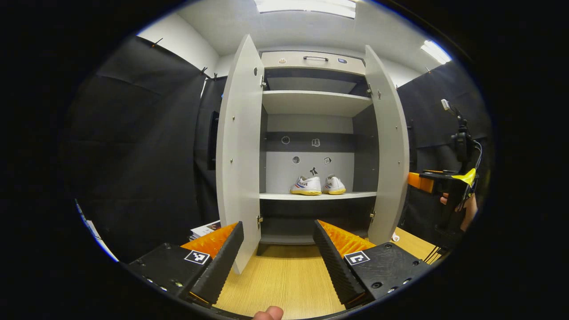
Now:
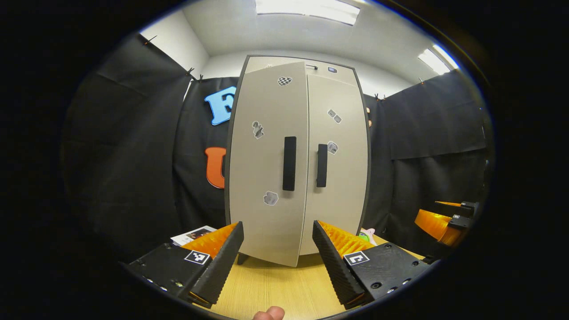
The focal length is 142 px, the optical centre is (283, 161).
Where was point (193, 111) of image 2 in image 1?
[210, 108]
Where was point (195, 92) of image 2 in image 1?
[211, 90]
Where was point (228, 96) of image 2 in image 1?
hidden
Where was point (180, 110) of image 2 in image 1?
[198, 108]
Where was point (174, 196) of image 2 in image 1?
[196, 190]
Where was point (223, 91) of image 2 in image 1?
hidden
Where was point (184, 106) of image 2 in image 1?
[201, 103]
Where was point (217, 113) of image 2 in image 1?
hidden
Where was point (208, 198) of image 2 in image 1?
hidden
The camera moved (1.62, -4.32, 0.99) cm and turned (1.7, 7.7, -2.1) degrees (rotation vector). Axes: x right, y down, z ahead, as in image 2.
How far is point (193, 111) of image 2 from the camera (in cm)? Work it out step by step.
Match in image 1: (210, 108)
Lens distortion: too large to triangulate
Depth ≈ 101.4 cm
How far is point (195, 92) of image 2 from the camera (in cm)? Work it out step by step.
Match in image 1: (211, 90)
Lens distortion: too large to triangulate
Depth ≈ 103.9 cm
